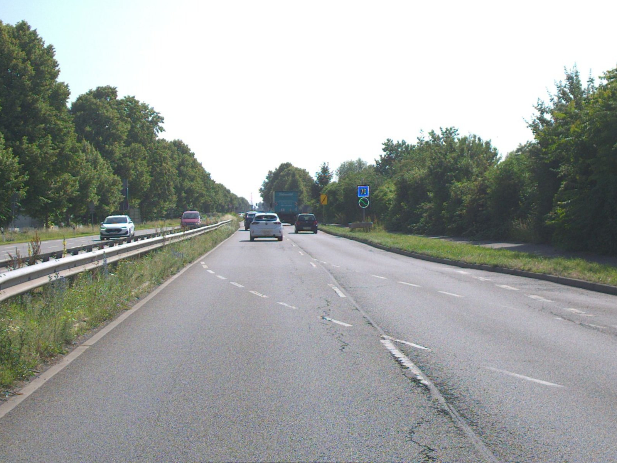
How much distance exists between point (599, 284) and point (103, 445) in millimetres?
19936

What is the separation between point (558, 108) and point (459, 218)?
65.7 ft

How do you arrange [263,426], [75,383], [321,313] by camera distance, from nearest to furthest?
1. [263,426]
2. [75,383]
3. [321,313]

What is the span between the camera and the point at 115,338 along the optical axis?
15.5 metres

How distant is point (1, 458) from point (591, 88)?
3536 centimetres

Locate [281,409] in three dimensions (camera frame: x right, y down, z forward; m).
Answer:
(-0.21, 1.37, 10.23)

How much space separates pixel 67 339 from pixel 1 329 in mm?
1388

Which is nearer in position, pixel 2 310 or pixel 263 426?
pixel 263 426

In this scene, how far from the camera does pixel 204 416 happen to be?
9.75 m

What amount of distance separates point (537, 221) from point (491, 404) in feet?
157

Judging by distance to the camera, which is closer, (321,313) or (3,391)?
(3,391)

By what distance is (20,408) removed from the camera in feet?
33.0

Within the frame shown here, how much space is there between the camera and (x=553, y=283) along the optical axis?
92.8 feet

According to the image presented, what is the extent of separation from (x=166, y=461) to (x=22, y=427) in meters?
1.56

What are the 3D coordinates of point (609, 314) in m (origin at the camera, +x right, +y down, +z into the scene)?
(4.70, 1.29, 20.71)

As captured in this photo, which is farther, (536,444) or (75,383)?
(75,383)

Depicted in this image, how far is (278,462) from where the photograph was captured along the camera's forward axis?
809 cm

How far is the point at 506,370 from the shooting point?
43.2ft

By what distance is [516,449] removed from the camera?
28.7ft

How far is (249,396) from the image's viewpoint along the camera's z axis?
10893mm

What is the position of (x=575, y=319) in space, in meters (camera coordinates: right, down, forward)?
(3.97, 1.30, 19.70)

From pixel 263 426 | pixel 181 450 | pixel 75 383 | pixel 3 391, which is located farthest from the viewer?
pixel 75 383

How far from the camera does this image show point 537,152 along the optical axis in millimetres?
52294
